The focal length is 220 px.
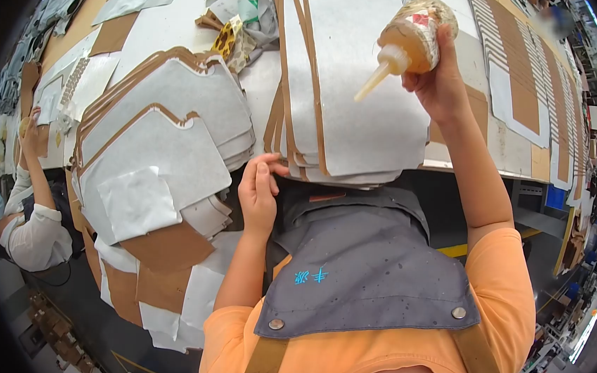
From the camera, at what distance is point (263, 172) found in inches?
11.19

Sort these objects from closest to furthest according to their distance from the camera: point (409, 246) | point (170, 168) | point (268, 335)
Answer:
1. point (268, 335)
2. point (409, 246)
3. point (170, 168)

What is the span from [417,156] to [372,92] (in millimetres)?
122

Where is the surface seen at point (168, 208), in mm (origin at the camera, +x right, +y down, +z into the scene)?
(-209, 35, 300)

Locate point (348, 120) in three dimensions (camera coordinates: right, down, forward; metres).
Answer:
(0.069, -0.092, 0.288)

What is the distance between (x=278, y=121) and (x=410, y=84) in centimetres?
20.1

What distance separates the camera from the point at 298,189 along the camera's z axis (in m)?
0.464

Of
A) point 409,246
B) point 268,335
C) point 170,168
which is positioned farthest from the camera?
point 170,168

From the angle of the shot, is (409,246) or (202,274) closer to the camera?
(409,246)

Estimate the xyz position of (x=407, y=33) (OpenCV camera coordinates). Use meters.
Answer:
(0.095, -0.137, 0.139)

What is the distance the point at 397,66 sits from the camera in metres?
0.161

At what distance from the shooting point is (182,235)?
1.123ft

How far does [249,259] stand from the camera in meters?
0.311

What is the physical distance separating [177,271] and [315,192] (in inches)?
13.62

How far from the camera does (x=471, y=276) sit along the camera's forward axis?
18.2 centimetres

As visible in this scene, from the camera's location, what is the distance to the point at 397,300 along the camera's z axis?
157mm

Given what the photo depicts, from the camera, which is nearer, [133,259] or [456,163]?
[456,163]

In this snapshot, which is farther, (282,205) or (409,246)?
(282,205)

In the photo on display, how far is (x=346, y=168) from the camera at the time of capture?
12.17 inches

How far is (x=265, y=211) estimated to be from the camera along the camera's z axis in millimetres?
293

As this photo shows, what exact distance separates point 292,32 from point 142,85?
253 mm

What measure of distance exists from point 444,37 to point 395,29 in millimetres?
53

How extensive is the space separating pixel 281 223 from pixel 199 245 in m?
0.166
